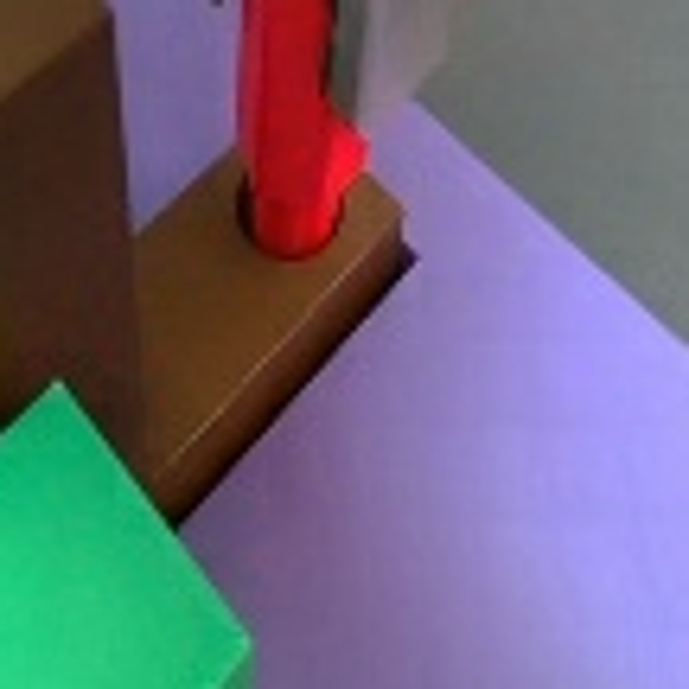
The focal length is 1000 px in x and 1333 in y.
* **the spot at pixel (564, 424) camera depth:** 0.173 metres
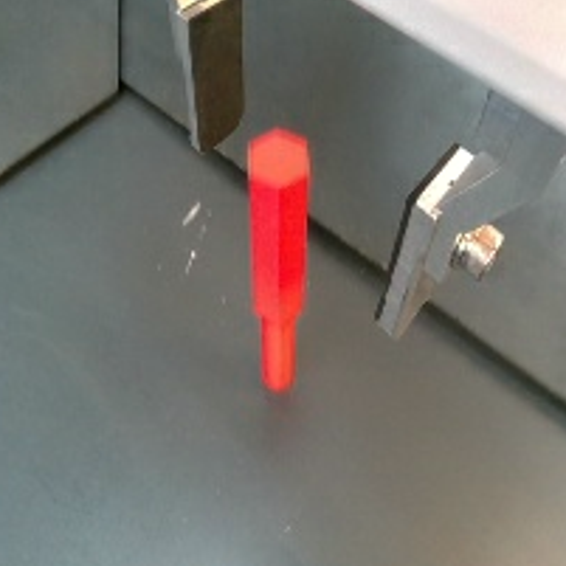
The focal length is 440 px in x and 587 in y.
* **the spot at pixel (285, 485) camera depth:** 0.192 metres
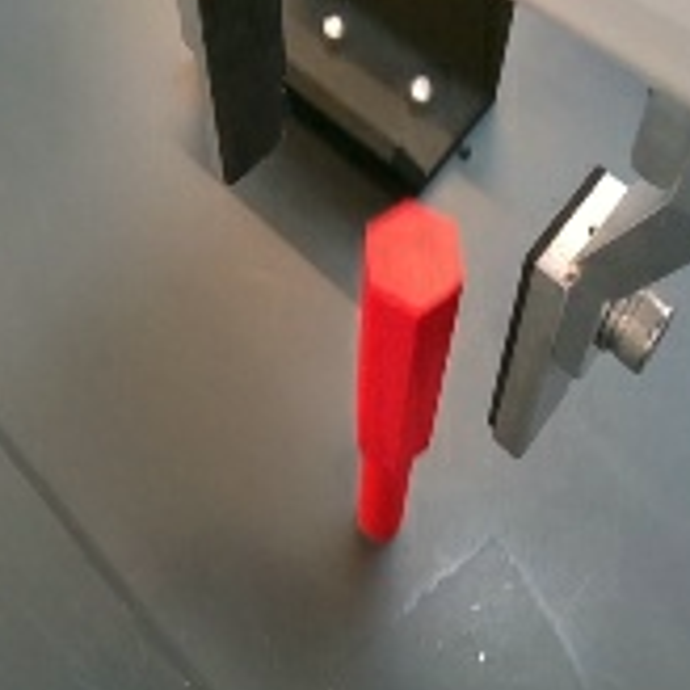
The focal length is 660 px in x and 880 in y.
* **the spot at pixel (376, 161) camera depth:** 0.292 metres
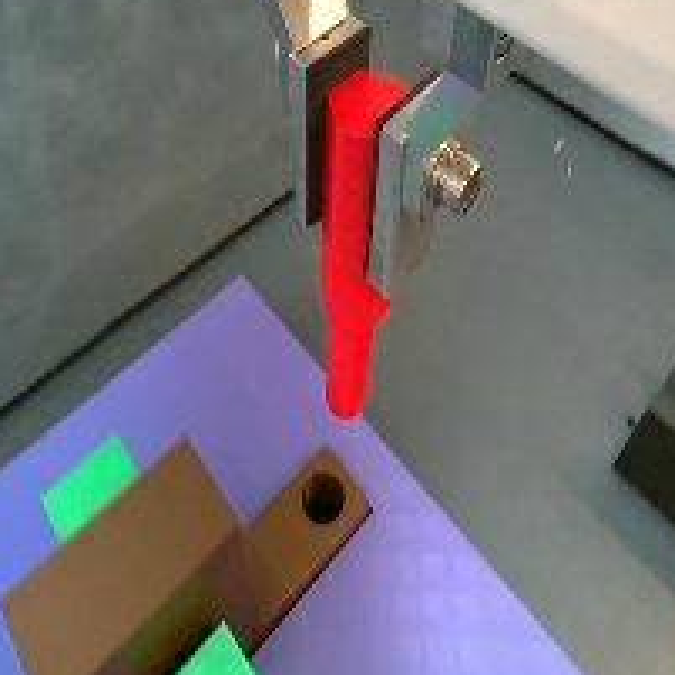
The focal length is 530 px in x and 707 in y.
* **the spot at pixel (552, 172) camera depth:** 0.451 metres
